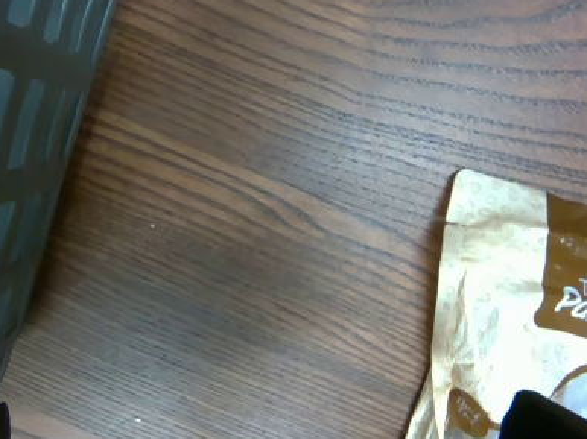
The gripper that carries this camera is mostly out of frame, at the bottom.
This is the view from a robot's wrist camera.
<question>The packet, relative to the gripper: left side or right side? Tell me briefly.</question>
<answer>My answer: right.</answer>
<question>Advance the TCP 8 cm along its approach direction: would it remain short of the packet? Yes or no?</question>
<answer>Yes.</answer>
